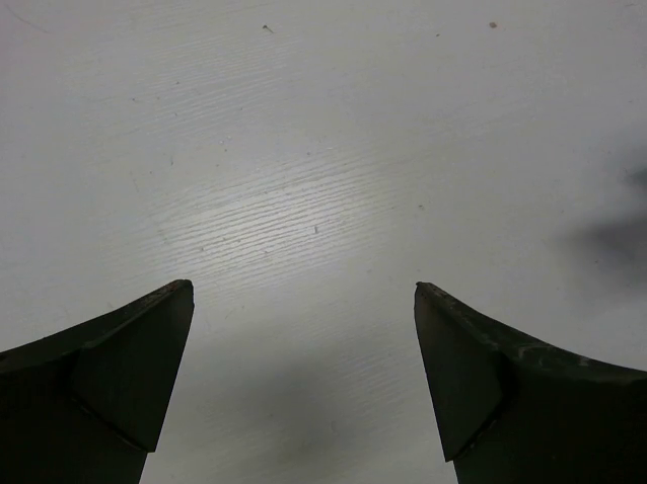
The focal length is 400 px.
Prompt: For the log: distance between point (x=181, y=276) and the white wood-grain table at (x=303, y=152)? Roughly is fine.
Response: approximately 14 cm

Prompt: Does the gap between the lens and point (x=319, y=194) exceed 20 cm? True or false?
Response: true

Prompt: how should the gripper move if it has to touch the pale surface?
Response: slowly and lightly, without scraping

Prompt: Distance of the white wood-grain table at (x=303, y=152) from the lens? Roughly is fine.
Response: approximately 33 cm

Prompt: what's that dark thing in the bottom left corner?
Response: it looks like one of the gripper's own black fingers.

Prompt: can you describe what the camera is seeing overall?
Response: the view is mostly a pale, whitish surface with faint grain lines and small dark specks scattered over it. two dark gripper fingers poke in from the lower corners, and nothing is sitting between them.

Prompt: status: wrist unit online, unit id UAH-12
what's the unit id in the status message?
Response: UAH-12

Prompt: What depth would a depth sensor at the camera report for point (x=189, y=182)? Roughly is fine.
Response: approximately 31 cm

